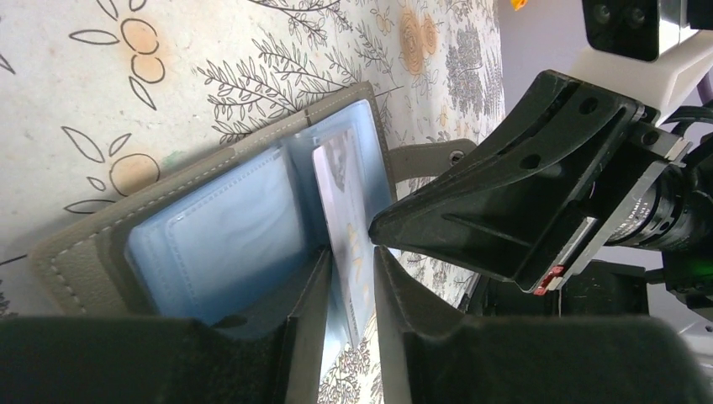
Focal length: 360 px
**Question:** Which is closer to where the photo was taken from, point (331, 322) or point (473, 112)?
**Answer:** I'd say point (331, 322).

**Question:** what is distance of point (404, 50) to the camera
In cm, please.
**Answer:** That's 24.0 centimeters.

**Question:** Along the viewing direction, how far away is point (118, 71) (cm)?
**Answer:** Maybe 9.0 centimeters.

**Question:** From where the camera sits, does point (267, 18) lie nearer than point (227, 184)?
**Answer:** No.

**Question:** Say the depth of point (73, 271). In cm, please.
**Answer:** I'd say 7.8 centimeters.

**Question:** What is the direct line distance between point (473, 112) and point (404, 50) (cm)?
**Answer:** Around 18.9 centimeters.

